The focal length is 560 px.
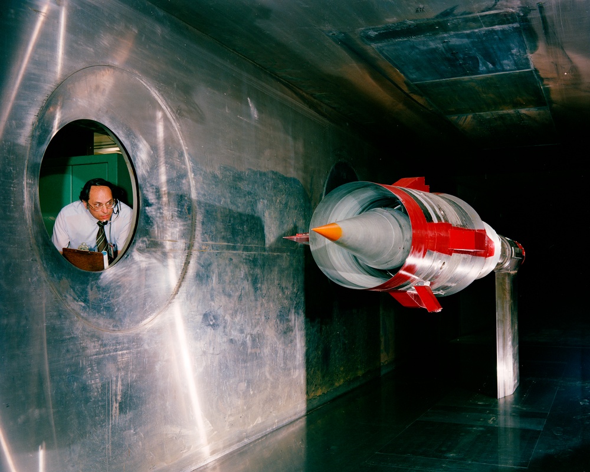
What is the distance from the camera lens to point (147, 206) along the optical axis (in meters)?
3.29

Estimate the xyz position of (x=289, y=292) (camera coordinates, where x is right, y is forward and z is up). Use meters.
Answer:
(-0.04, 4.89, -0.50)

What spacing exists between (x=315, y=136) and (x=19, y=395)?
12.2 ft

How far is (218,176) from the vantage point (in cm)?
395

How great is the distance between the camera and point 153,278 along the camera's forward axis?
3.33 meters

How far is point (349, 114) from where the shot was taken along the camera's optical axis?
5973mm

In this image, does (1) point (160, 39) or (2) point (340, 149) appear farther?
(2) point (340, 149)

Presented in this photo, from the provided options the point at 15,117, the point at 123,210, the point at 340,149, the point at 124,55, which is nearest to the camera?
the point at 15,117

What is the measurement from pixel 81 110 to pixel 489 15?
255 cm

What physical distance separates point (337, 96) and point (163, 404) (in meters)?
3.30

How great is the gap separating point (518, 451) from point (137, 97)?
3.39m

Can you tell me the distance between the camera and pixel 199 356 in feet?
12.2

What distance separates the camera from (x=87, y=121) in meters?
3.06

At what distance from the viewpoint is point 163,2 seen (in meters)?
3.38

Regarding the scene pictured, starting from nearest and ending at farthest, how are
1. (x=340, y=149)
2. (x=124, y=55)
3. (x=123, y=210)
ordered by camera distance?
(x=124, y=55) → (x=123, y=210) → (x=340, y=149)

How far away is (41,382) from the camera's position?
2.60m

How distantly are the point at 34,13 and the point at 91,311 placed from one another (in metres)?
1.48

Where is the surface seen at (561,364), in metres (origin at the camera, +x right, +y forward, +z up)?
(3.45, 7.21, -1.66)

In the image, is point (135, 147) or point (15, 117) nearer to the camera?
point (15, 117)

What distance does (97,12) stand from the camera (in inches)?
118

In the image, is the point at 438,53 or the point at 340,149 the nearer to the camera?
the point at 438,53

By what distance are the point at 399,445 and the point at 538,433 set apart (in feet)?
3.55

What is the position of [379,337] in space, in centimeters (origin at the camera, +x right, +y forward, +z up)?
(106, 698, -128)
